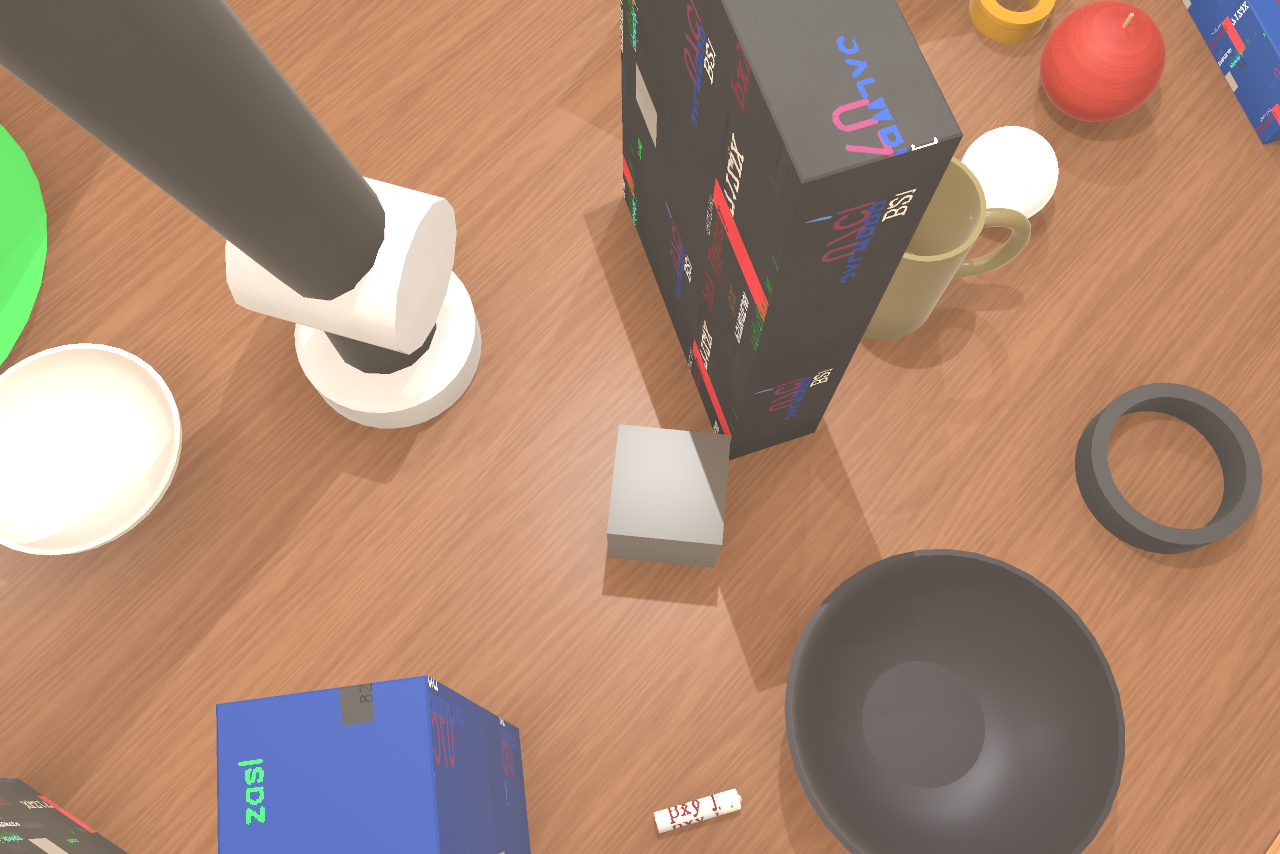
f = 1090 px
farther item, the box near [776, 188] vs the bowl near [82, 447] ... The bowl.
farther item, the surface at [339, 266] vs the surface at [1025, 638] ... The surface at [1025, 638].
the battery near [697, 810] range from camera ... 55.4 centimeters.
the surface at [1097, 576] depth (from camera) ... 60.4 centimeters.
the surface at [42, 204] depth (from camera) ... 65.0 centimeters.
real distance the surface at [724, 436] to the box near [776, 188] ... 21.8 centimeters.
